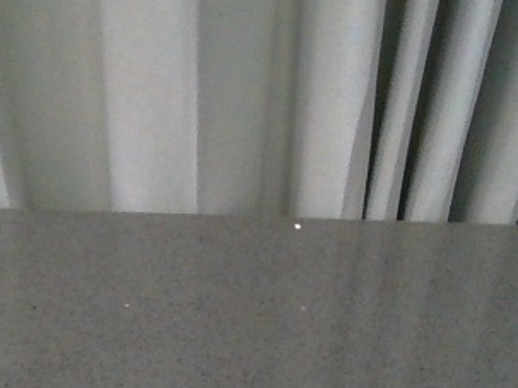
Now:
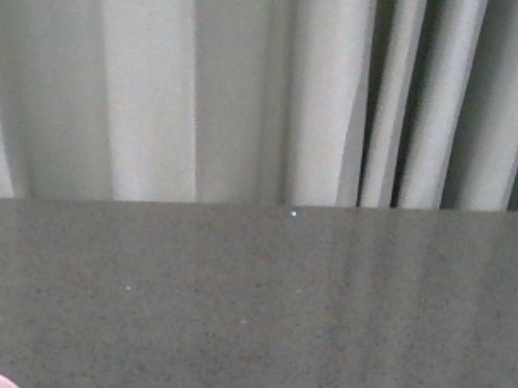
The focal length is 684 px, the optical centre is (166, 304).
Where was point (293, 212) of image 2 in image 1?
[297, 225]
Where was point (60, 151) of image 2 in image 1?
[58, 160]
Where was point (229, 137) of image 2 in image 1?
[232, 147]
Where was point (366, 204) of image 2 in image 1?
[372, 216]
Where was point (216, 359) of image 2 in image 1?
[218, 382]
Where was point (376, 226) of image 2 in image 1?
[383, 240]
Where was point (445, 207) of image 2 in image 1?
[453, 220]
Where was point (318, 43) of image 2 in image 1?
[325, 52]
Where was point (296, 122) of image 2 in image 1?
[301, 132]
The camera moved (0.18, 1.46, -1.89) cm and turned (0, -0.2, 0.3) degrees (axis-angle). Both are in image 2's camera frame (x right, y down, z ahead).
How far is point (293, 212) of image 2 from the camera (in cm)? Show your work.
Match in image 1: (297, 225)
Lens distortion: small
With the camera's turn undone = (297, 225) rotated by (0, 0.2, -0.3) degrees = (299, 224)
Parallax in y = 224 - 212 = 12 px
Pixels from centre = 224 - 304 = -80 px
Depth = (focal length * move down - pixels from centre * move ahead) / parallax = (684 * 1.46 - (-80) * (-1.89)) / 12 = (998.64 - 151.2) / 12 = 847.44 / 12 = 70.6 cm
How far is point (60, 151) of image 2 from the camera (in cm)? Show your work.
Match in image 1: (58, 160)
Lens distortion: small
With the camera's turn undone = (58, 160) rotated by (0, 0.2, -0.3) degrees = (60, 161)
Parallax in y = 161 - 151 = 10 px
Pixels from centre = 161 - 304 = -143 px
Depth = (focal length * move down - pixels from centre * move ahead) / parallax = (684 * 1.46 - (-143) * (-1.89)) / 10 = (998.64 - 270.27) / 10 = 728.37 / 10 = 72.8 cm
